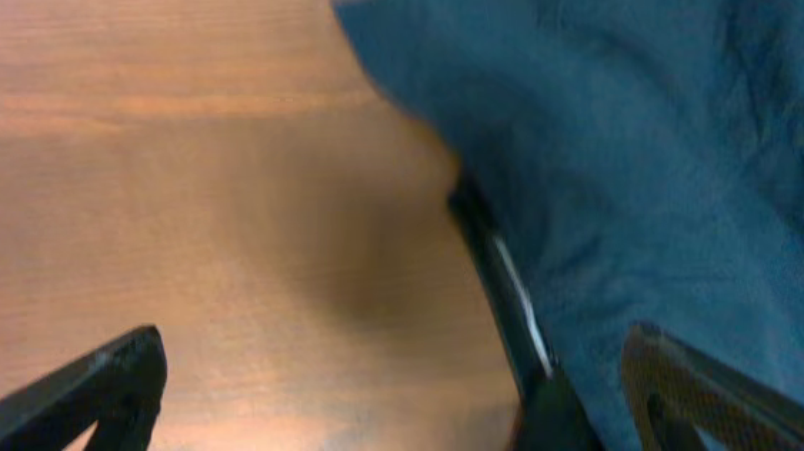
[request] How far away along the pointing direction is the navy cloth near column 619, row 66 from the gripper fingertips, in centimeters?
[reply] 20.6 cm.
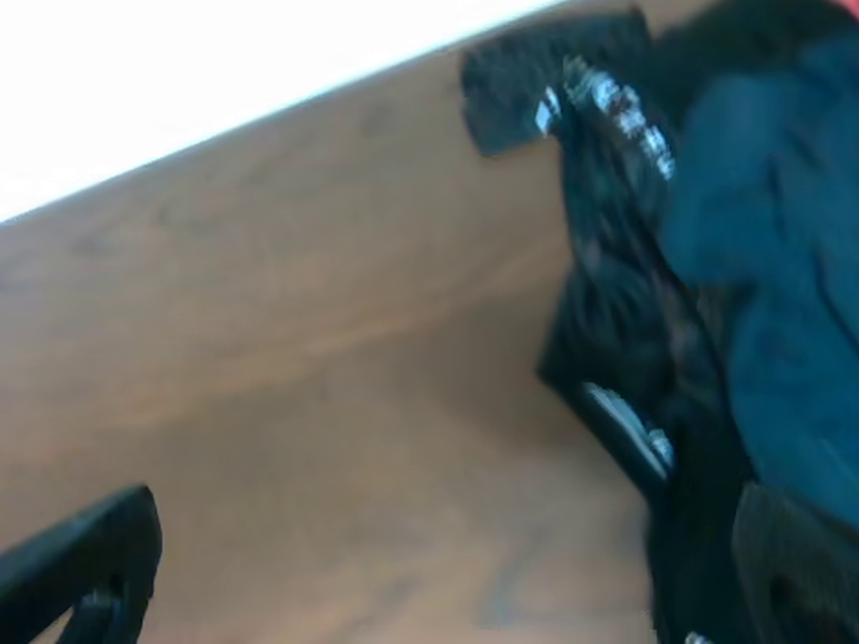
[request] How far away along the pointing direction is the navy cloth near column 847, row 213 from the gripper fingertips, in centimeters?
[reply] 30.9 cm.
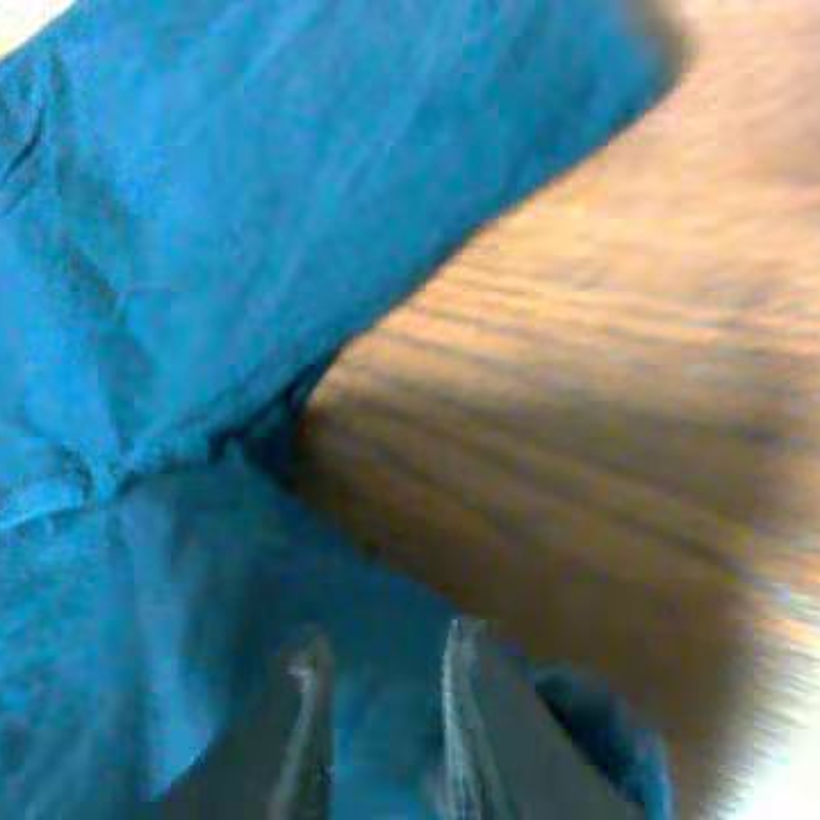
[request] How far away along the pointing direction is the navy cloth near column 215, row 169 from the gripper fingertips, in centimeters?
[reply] 25.4 cm.
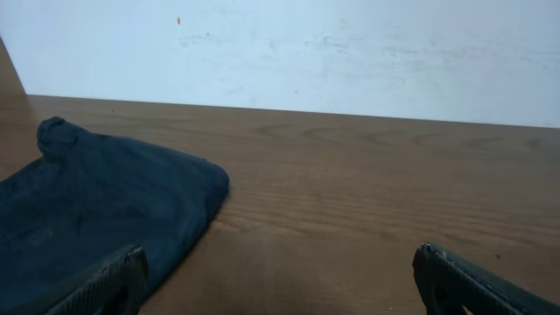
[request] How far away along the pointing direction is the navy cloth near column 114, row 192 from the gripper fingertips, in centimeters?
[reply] 18.9 cm.
